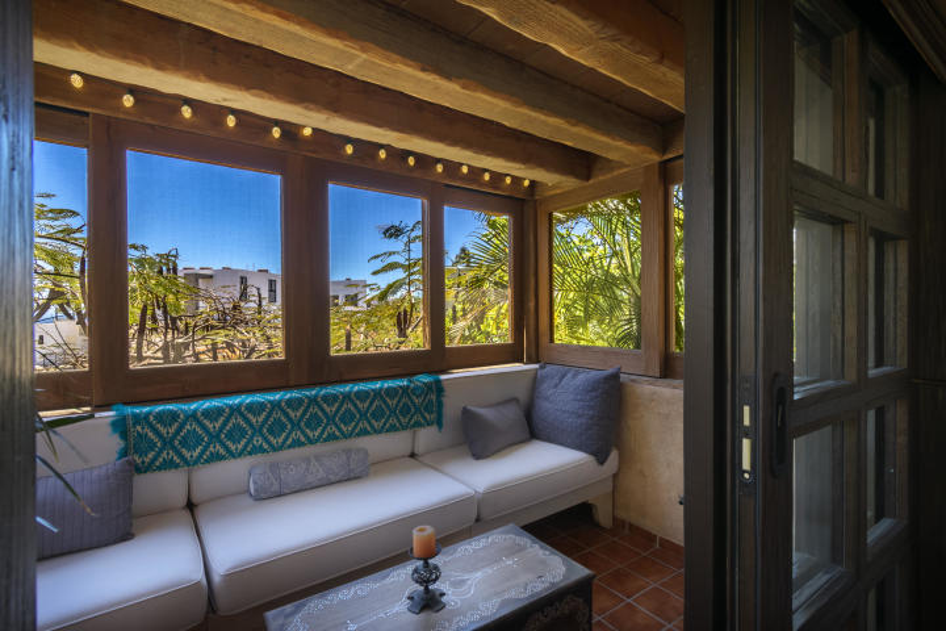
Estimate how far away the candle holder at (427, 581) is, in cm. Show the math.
Edge pixels: (426, 557), (426, 612)
True size: about 17.2 cm
Size in the image = 612 - 557 = 55 px
Focal length: about 420 px
Distance from the camera = focal length * true size / size in the image = 420 * 17.2 / 55 = 131.3 cm
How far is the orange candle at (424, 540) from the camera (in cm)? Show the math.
Edge pixels: (424, 525), (424, 559)
True size: about 10.8 cm
Size in the image = 559 - 525 = 34 px
Distance from the camera = focal length * true size / size in the image = 420 * 10.8 / 34 = 133.4 cm
